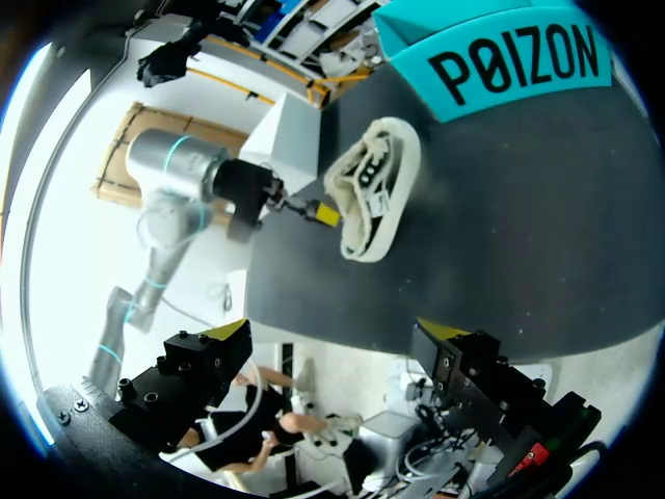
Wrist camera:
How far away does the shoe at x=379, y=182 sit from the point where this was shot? 30.8 centimeters from the camera.
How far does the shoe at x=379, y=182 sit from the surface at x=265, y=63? They're about 232.6 centimeters apart.
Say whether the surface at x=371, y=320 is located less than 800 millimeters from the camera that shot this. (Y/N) Y.
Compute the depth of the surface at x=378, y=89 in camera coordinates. 44.1 centimeters from the camera.
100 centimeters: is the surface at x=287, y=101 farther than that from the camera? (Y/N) N.
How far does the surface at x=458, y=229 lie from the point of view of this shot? Close to 26.2 centimeters.
